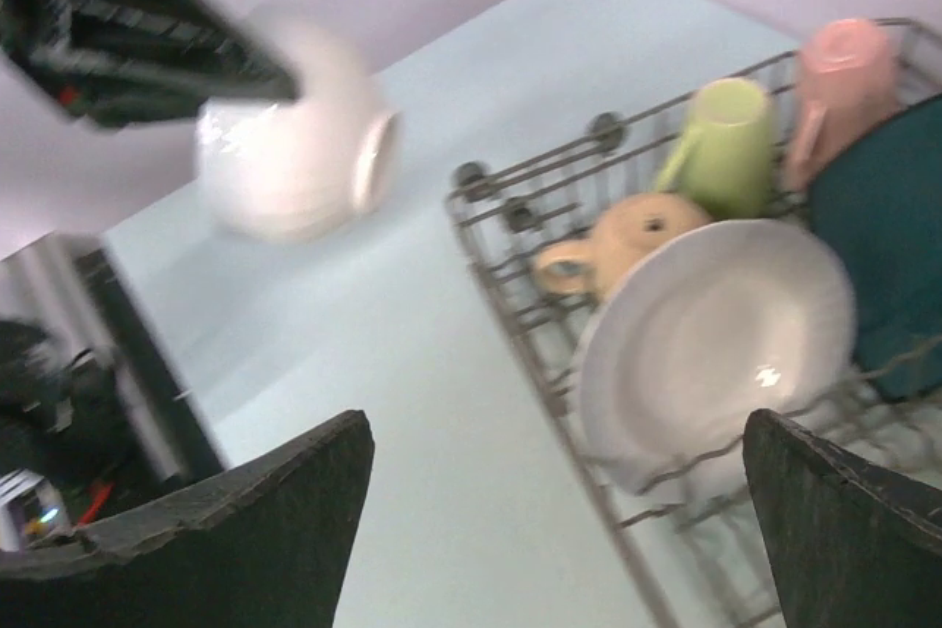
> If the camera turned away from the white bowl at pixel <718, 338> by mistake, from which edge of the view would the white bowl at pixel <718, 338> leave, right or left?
right
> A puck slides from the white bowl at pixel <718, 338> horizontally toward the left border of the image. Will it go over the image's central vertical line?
yes
